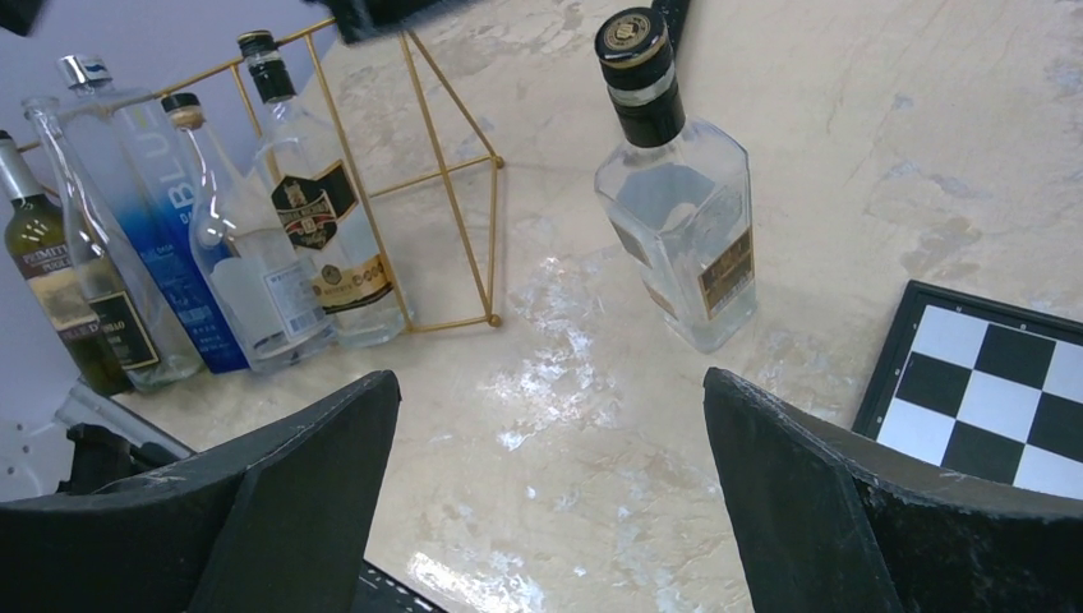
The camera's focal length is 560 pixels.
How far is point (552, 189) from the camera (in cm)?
56.4
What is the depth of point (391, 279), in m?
0.519
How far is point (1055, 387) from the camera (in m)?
0.332
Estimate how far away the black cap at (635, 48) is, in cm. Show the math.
True size ≈ 2.6 cm
Edge pixels: (601, 59), (668, 38)
Apparent size = √((668 − 601)² + (59 − 38)²) = 70 px
Depth = focal length × true size / apparent size = 560 × 2.6 / 70 = 20.8 cm
